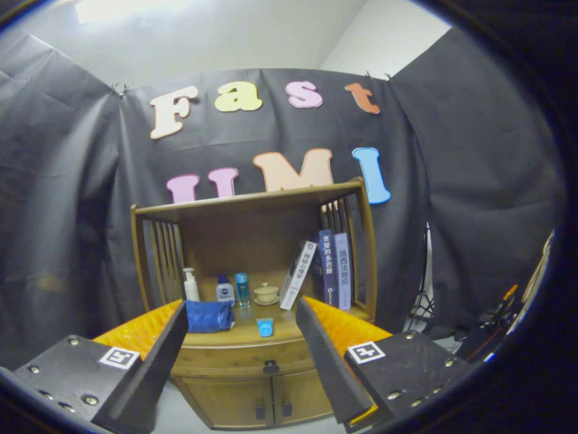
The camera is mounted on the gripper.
Q1. the camera and point (x=120, y=291) less than 100 centimeters apart?
A1. Yes

Q2. How far does point (x=207, y=262) lie from the point of view of this shot? No need to be exact.
A2. 75 centimeters

Q3. Give me the depth of point (x=123, y=295). No need to be exact.
A3. 64 centimeters

Q4. how far away is point (x=264, y=127) from the camera in this shot
No need to be exact.
A4. 93 centimeters

Q5. Which would the camera see as farther away: point (x=330, y=370) or point (x=131, y=201)?
A5. Point (x=131, y=201)

Q6. Let me know the depth of point (x=100, y=331). No need to be exact.
A6. 47 centimeters

Q7. distance point (x=330, y=370) and point (x=120, y=291)
No need to be exact.
A7. 94 centimeters

